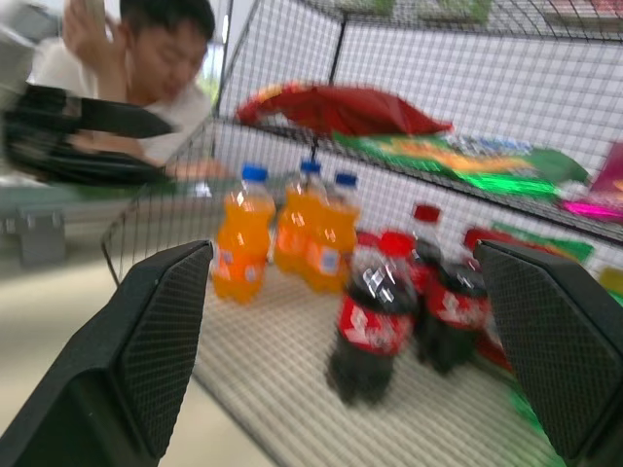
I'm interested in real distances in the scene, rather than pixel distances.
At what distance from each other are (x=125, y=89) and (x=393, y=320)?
0.76m

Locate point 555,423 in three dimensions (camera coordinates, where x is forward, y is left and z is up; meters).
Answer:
(0.071, -0.046, -0.036)

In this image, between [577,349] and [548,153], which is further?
[548,153]

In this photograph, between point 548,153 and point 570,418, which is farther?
point 548,153

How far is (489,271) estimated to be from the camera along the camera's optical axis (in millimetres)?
95

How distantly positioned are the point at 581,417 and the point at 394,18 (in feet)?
1.60

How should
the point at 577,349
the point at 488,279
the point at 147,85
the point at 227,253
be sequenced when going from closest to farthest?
the point at 577,349
the point at 488,279
the point at 227,253
the point at 147,85

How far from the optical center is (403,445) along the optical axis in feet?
1.01

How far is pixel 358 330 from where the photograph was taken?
322mm

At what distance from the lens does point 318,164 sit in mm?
517

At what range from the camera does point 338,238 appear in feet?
1.61

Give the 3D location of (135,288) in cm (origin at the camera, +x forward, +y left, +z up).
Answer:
(6.9, 3.1, -1.0)

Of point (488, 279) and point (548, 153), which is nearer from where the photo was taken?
point (488, 279)

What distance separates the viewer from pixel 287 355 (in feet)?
1.26

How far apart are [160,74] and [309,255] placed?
0.55 metres

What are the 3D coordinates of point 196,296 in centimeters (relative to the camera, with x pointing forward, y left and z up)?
(8.9, 2.6, -1.5)

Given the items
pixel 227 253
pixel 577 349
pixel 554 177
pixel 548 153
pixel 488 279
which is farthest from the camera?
pixel 227 253

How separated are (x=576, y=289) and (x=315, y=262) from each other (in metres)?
0.43

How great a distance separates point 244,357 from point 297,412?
0.256 feet

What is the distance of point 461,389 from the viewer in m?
0.39

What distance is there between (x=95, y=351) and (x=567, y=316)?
0.08 metres

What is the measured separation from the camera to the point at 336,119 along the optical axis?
33.5 cm

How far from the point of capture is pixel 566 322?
0.07 m
